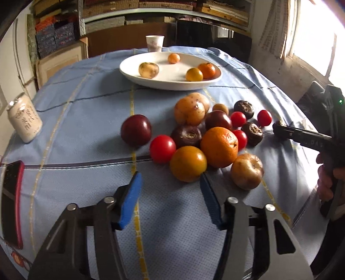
What's the length of the vector from the white dish at 213,81 to the paper cup at 154,43, in centimeters? Estimated: 34.6 centimeters.
i need the depth for the paper cup at 154,43
Answer in centimeters. The paper cup at 154,43 sits about 40.8 centimeters away.
does the brown fruit at 247,171 exceed 8 centimeters in distance from the camera
(yes/no) Yes.
From where the camera stands, is the tomato at 162,149 or the white dish at 213,81 closer? I'd say the tomato.
How far does the camera sit from the yellow-orange fruit at 188,164, in centimeters? Maybe 12.2 centimeters.
Is the camera more than 58 centimeters away from the spot at pixel 276,82? (yes/no) Yes.
Camera-to-spot at pixel 104,202 range, in centimeters? Its depth is about 7.0 centimeters.
Tell me how far it is between the yellow-orange fruit at 188,164 and the spot at pixel 171,216. Answer in centimeters. approx 5.4 centimeters
